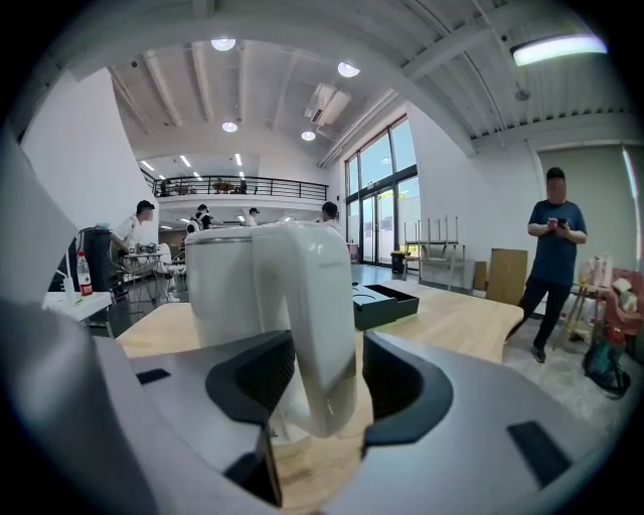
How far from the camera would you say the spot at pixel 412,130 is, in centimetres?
Its depth is about 267.7 centimetres.

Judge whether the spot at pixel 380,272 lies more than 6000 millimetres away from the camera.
nope

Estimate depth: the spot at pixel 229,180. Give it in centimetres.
It's about 567.7 centimetres away.

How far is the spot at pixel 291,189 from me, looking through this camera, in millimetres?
I'd estimate 6432 millimetres.

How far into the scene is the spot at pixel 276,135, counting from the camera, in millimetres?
Looks like 5497 millimetres.

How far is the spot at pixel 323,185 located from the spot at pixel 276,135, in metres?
The distance is about 3.216 metres.

